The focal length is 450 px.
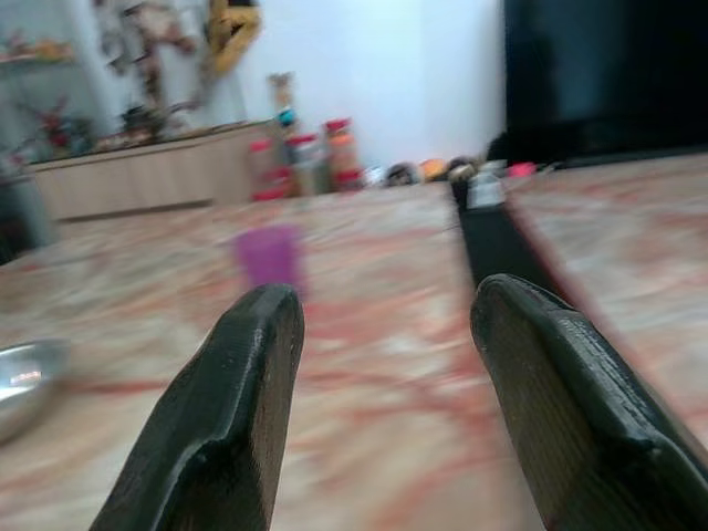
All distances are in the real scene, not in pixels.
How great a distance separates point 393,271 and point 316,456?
1.083 ft

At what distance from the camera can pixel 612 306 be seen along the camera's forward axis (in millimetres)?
442

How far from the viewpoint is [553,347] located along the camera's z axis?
68 millimetres

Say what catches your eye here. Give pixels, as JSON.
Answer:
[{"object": "purple cup", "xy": [269, 257]}]

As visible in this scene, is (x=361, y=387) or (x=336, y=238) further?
(x=336, y=238)

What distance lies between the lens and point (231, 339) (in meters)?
0.071

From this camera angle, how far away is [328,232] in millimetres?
862

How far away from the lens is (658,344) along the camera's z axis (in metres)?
0.373

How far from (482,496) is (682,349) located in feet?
0.738

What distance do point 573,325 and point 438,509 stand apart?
0.746ft

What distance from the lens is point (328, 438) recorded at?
1.056 ft

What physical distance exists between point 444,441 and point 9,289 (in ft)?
2.805

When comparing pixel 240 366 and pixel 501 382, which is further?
pixel 501 382

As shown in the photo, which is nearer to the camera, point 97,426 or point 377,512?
point 377,512

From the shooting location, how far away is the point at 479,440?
11.95 inches

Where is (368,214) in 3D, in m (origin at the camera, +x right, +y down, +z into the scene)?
(0.023, -0.112, 0.943)

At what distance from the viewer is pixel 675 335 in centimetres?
38.1

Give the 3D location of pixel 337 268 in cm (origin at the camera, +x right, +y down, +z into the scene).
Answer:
(-2.8, 0.1, 64.4)
